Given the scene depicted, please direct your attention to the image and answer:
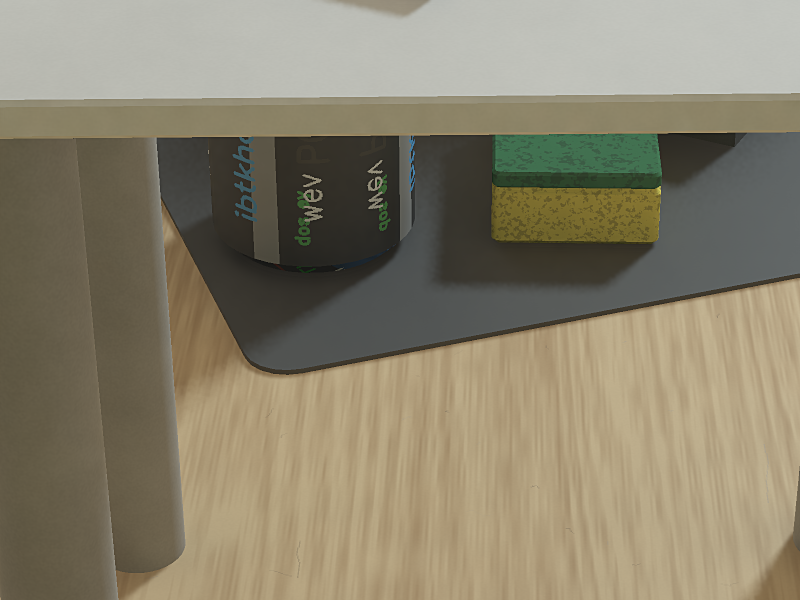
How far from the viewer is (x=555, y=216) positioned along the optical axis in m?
0.785

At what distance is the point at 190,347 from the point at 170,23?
0.300 meters

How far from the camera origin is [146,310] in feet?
1.967

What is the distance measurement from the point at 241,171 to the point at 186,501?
13.5 centimetres

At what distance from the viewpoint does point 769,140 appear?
2.810 ft

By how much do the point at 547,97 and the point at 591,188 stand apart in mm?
361

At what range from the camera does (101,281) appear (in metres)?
0.592

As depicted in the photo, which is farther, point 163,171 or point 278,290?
point 163,171

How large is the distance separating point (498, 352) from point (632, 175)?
0.085m

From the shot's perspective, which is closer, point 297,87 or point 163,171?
point 297,87

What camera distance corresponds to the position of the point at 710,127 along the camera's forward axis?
423mm

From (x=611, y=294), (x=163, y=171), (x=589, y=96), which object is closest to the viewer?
(x=589, y=96)

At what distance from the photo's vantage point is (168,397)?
61.9 centimetres

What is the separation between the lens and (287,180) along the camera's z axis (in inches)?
29.62

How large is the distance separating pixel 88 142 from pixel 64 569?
131mm

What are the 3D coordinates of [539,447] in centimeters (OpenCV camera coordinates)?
(4.2, 4.4, 69.1)

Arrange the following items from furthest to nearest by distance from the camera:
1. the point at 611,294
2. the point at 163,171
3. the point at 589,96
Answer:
the point at 163,171 → the point at 611,294 → the point at 589,96

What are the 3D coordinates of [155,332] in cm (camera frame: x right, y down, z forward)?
(-6.4, 0.9, 60.5)

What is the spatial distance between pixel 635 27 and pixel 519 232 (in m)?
0.344

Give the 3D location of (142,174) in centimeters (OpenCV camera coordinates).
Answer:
(-6.5, -3.2, 58.0)

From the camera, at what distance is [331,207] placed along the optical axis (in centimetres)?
75.8

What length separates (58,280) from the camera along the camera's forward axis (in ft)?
1.470
